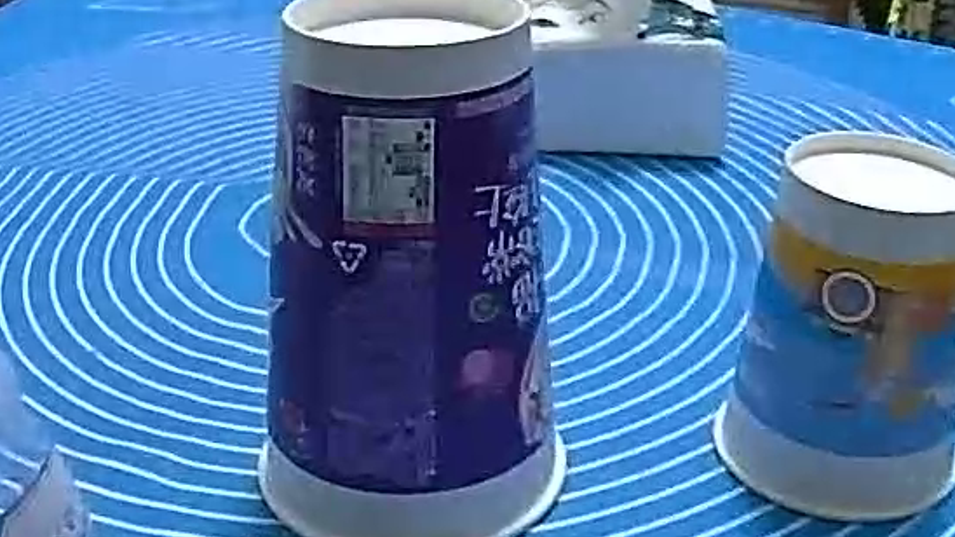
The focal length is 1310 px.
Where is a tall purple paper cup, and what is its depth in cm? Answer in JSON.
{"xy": [408, 319], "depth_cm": 27.9}
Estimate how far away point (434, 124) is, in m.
0.259
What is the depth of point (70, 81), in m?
0.561
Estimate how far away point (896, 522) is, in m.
0.337
